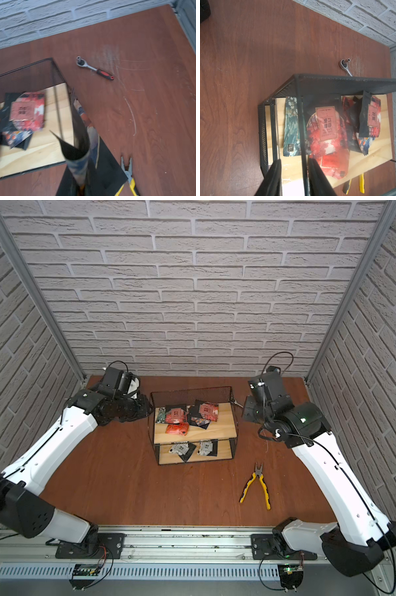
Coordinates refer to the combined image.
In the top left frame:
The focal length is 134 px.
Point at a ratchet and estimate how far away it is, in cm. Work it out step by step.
Pixel: (93, 68)
Opposite edges: (76, 59), (112, 80)
Apparent size = √((112 − 76)² + (80 − 59)²) = 42 px
Physical size ≈ 15.4 cm
Distance = focal length × physical size ÷ apparent size = 134 × 15.4 ÷ 42 = 49.1 cm
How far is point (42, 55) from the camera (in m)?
0.57
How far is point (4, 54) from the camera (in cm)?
61.1
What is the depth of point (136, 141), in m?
0.39
